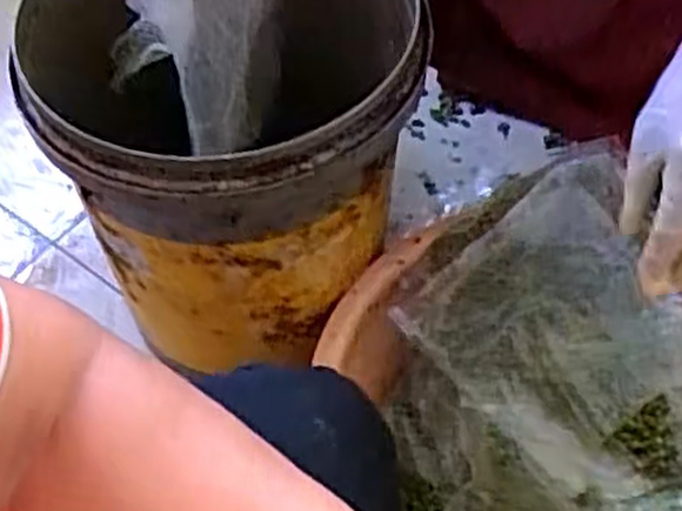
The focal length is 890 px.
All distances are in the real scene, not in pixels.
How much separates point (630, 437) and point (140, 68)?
0.494m

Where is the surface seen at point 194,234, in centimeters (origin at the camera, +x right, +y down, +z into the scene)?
(-10.6, -1.5, 63.9)

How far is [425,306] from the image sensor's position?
0.741 m

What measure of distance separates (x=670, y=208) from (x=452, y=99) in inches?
21.02

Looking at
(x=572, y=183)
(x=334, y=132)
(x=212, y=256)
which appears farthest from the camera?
(x=572, y=183)

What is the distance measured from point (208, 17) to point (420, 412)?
382 mm

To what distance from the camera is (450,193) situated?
3.294ft

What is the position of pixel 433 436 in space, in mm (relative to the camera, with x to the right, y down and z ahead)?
(81, 160, 793)

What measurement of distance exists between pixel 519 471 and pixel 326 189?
10.56 inches

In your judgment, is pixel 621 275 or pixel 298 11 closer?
pixel 621 275

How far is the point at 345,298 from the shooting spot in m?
0.797

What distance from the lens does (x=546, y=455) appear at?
2.255 ft

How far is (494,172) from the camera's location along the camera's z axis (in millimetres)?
1058

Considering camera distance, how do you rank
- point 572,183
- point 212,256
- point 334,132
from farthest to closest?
point 572,183
point 212,256
point 334,132

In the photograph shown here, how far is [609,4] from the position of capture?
0.818m

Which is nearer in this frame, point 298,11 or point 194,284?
point 194,284

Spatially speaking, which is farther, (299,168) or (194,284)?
(194,284)

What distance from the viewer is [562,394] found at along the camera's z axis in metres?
0.690

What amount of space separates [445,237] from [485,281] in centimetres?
8.3

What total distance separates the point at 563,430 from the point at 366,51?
36.5cm

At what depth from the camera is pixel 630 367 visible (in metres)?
0.693

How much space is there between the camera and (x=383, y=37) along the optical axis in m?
0.786

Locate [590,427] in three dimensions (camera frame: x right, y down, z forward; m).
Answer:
(0.189, 0.131, 0.690)
